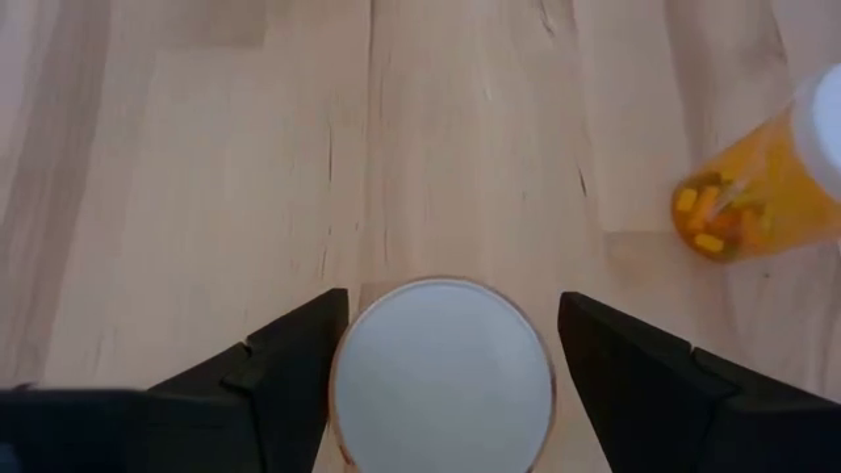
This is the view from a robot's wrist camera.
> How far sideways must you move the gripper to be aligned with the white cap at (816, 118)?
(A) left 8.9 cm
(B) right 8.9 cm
B
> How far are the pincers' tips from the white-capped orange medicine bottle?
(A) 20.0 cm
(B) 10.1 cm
B
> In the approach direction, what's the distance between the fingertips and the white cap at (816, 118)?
1.4 cm
